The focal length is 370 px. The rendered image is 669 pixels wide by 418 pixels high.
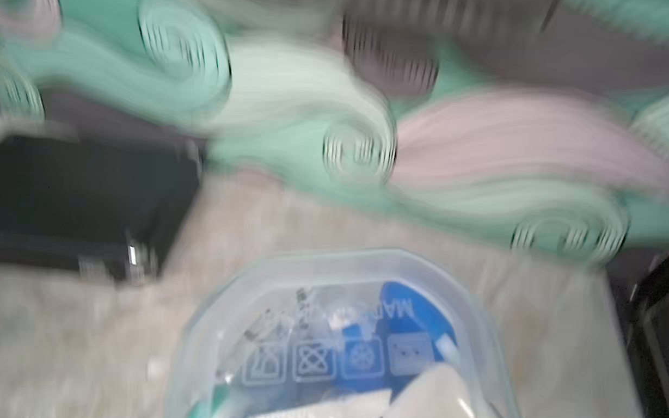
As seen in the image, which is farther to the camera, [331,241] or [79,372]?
[331,241]

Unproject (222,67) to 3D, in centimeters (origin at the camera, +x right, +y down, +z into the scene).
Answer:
(-16.3, -19.4, 54.6)

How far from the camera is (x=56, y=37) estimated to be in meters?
0.60

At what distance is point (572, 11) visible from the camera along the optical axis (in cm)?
37.1

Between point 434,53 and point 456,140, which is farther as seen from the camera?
point 456,140

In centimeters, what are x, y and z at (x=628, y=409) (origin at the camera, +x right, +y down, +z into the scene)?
(35.5, 22.6, 43.2)

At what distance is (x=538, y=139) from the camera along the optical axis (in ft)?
1.55

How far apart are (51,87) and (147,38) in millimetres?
265

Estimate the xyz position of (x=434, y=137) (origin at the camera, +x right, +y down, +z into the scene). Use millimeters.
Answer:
(142, -93, 518)

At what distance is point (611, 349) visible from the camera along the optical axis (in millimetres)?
480

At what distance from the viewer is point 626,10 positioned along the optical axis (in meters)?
0.36

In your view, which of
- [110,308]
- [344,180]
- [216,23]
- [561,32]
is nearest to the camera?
[561,32]

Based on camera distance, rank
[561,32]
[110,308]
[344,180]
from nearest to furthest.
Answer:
[561,32], [110,308], [344,180]

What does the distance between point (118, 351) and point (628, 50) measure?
0.63m

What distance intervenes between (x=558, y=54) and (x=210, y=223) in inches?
19.16

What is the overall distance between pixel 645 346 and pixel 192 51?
0.75m

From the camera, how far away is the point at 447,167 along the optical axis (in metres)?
0.54

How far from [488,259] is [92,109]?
28.60 inches

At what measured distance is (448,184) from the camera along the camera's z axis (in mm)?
558

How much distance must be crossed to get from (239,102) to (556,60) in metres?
0.43

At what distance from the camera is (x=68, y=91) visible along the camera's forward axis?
0.67 m

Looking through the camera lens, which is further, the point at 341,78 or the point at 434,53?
the point at 341,78

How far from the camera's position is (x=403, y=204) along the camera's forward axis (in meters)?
0.60
